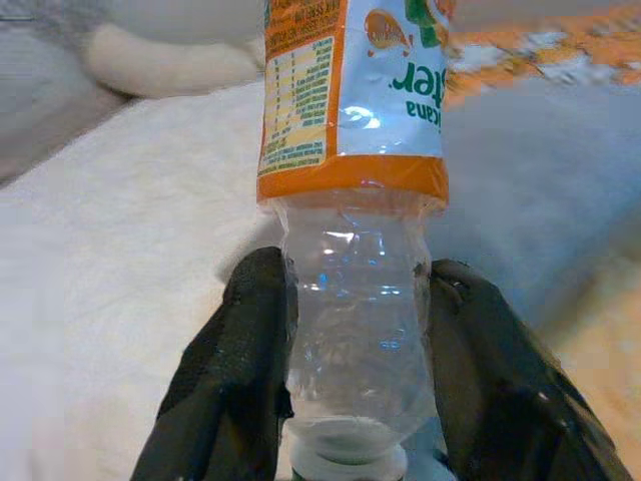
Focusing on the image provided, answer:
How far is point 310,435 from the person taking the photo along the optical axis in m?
0.11

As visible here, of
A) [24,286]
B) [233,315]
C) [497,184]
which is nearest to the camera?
[233,315]

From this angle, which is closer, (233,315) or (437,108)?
(233,315)

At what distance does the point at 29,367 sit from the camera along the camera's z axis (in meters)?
0.43

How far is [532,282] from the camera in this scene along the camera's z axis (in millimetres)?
238

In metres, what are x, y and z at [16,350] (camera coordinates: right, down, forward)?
(-0.346, 0.124, 0.454)

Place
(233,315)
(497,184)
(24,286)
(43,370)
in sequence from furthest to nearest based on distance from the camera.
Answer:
(24,286) > (43,370) > (497,184) > (233,315)

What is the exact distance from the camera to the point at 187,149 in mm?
845

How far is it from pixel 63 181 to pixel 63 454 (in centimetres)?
66.5

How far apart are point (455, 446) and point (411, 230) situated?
0.04 m

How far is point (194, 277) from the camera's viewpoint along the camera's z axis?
498mm

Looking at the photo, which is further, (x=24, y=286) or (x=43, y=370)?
(x=24, y=286)

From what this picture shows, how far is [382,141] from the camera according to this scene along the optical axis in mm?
87

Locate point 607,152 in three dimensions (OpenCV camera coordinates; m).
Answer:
(0.197, -0.060, 0.282)

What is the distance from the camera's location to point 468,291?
3.22 inches

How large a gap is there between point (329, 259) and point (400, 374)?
34 mm

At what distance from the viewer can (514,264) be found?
238 mm

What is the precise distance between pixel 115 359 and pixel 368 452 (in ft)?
1.27

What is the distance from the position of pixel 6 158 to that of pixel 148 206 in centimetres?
48.5

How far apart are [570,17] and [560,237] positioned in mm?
1093

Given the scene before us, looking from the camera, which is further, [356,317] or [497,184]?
[497,184]

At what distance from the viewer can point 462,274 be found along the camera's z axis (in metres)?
0.09

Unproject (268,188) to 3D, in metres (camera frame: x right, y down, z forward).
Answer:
(-0.013, -0.012, 0.099)
